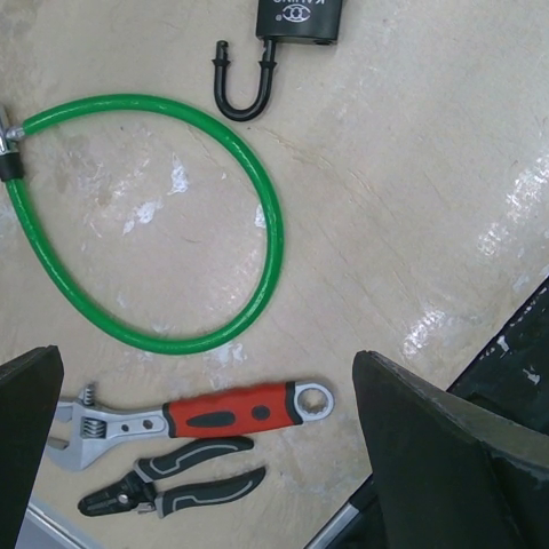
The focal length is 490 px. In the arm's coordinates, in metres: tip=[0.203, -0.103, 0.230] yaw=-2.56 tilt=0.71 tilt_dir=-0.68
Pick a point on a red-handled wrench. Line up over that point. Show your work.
Red-handled wrench: at (255, 408)
Where the gripper would land: (291, 262)
Gap right in the image ≈ -0.022 m
Gap up in the image ≈ -0.111 m
Image right, in the arm's axes = (cos(yaw), sin(yaw)) = (cos(-2.56), sin(-2.56)) = (-0.836, -0.549)
Image up, in the arm's axes = (-sin(yaw), cos(yaw)) = (0.549, -0.836)
Move = gap right × image right + gap up × image up = -0.022 × (-0.836, -0.549) + (-0.111) × (0.549, -0.836) = (-0.043, 0.105) m
Target = tip + move = (0.203, -0.103) + (-0.043, 0.105) = (0.160, 0.002) m
Distance to move = √((-0.043)² + 0.105²) = 0.113 m
Lined up before the move (within 0.02 m)? 0.113 ≥ 0.02, so no
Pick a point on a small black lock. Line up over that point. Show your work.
Small black lock: at (307, 23)
Where the gripper would land: (291, 262)
Gap right in the image ≈ 0.008 m
Gap up in the image ≈ 0.153 m
Image right, in the arm's axes = (cos(yaw), sin(yaw)) = (cos(-2.56), sin(-2.56)) = (-0.836, -0.549)
Image up, in the arm's axes = (-sin(yaw), cos(yaw)) = (0.549, -0.836)
Move = gap right × image right + gap up × image up = 0.008 × (-0.836, -0.549) + 0.153 × (0.549, -0.836) = (0.077, -0.132) m
Target = tip + move = (0.203, -0.103) + (0.077, -0.132) = (0.280, -0.235) m
Distance to move = √(0.077² + (-0.132)²) = 0.153 m
Lined up before the move (within 0.02 m)? 0.153 ≥ 0.02, so no
